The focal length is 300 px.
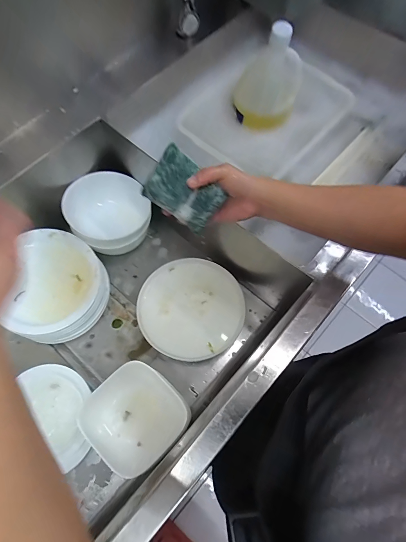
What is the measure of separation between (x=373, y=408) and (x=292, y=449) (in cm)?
10.3

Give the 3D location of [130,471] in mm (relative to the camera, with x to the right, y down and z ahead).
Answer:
(-113, 313, 419)

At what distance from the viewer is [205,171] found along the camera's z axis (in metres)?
0.406

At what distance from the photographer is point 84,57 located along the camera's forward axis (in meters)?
0.630

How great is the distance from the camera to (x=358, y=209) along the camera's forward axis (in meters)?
0.366

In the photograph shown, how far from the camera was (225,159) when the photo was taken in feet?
2.371

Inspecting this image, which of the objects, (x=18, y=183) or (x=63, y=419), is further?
(x=18, y=183)

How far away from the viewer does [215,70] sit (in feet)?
2.472

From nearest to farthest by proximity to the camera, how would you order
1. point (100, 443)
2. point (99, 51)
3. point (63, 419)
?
point (100, 443)
point (63, 419)
point (99, 51)

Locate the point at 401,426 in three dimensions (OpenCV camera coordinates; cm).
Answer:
(12.2, 9.7, 17.7)

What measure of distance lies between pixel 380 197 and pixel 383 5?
93.5 centimetres

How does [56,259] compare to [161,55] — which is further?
[161,55]

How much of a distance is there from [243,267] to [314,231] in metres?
0.259

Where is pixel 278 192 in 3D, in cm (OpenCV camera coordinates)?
(9.8, -9.9, 41.5)

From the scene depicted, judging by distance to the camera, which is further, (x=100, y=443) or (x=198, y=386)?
(x=198, y=386)

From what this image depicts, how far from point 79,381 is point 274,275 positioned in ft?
1.522

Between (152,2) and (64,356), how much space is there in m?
0.763

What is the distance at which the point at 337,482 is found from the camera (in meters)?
0.182

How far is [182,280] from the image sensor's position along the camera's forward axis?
0.680m

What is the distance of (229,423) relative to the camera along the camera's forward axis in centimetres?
36.5

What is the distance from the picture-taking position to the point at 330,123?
79.8cm

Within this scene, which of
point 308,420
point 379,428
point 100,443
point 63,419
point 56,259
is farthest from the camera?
point 56,259

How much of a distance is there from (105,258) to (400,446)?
2.158 feet
